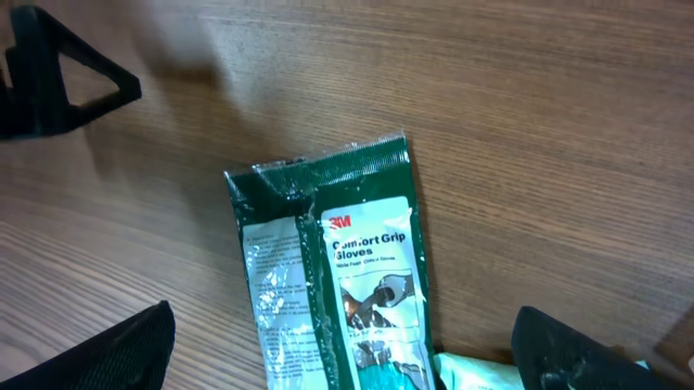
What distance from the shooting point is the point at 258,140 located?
0.893 ft

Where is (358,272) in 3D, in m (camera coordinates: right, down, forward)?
(0.011, 0.056, 0.250)

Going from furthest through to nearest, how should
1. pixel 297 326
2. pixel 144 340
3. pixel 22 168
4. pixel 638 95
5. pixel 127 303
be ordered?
pixel 22 168, pixel 127 303, pixel 297 326, pixel 638 95, pixel 144 340

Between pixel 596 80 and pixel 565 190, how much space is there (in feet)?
0.227

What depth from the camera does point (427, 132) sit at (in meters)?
0.240

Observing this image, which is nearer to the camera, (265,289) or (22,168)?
(265,289)

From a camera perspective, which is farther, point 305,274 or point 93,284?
point 93,284

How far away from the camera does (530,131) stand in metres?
0.224

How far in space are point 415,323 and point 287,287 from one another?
0.096 m

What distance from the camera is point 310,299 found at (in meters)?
0.260

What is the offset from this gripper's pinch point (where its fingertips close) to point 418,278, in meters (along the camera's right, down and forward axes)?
(0.052, 0.024, 0.148)

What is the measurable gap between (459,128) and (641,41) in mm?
114

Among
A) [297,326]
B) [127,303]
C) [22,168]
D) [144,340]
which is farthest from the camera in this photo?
[22,168]

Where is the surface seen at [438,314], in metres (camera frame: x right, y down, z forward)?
(0.066, 0.084, 0.243)

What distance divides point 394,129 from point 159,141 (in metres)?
0.197

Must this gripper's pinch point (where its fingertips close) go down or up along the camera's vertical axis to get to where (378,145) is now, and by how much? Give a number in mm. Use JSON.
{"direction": "up", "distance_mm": 69}

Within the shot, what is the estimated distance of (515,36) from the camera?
224mm

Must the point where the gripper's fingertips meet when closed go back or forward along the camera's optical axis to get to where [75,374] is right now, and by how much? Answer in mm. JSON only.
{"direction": "back", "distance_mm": 33}

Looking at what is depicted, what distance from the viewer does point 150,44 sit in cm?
29.5

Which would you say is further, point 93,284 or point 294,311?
point 93,284

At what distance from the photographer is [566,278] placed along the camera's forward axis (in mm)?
222

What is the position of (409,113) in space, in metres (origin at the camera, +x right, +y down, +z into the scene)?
(0.045, -0.056, 0.243)

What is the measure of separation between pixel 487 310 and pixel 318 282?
0.388ft

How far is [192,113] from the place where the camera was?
0.287 metres

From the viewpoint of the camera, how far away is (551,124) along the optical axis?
8.69 inches

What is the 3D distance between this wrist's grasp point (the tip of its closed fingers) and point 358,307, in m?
0.164

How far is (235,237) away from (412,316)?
0.485 feet
